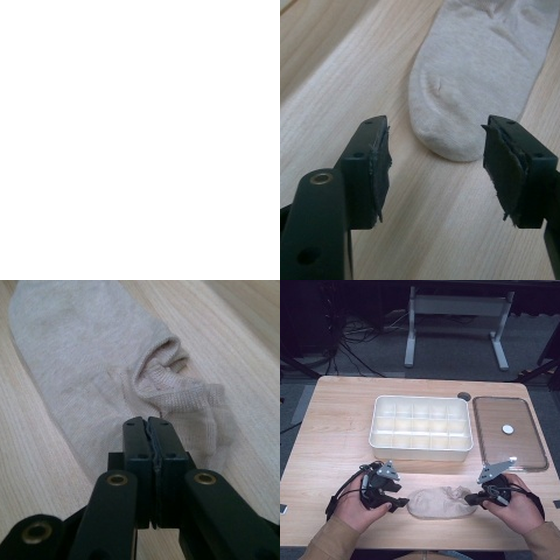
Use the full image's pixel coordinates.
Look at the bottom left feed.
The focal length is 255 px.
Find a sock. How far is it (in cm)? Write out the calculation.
Pixel: (92, 368)
Opposite edges: (52, 417), (179, 340)
Span in the image = √((179 - 52)² + (417 - 340)²) = 149 px
True span ≈ 8.7 cm
Distance from the camera = focal length × true span / span in the image = 255 × 8.7 / 149 = 14.9 cm
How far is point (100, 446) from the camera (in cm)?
13.9
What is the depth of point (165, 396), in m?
0.111
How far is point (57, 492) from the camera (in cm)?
14.0
